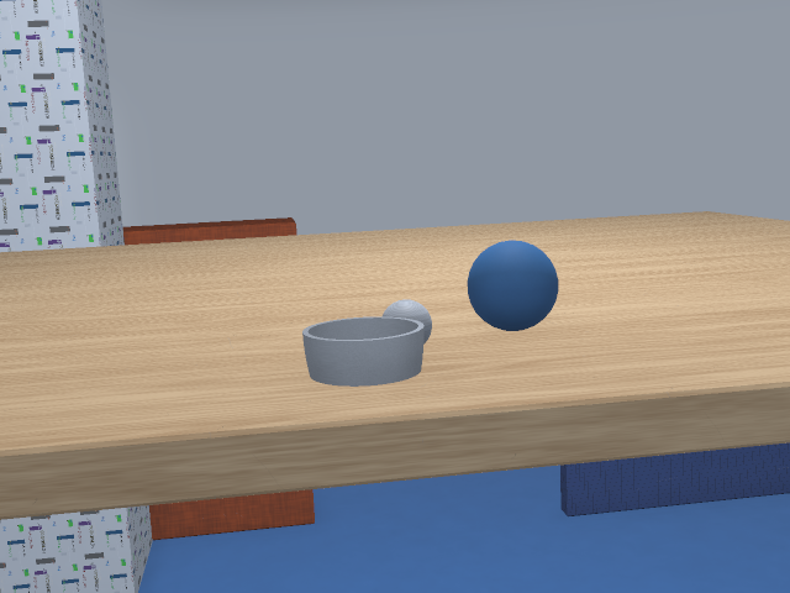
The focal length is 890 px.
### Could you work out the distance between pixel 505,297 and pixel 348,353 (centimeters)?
13.1 cm.

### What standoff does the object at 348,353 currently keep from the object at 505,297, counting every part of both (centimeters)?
6.9 cm.

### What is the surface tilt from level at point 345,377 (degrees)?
81 deg.

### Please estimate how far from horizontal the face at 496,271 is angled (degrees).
63 deg.

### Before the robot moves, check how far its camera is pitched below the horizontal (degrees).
9 deg.

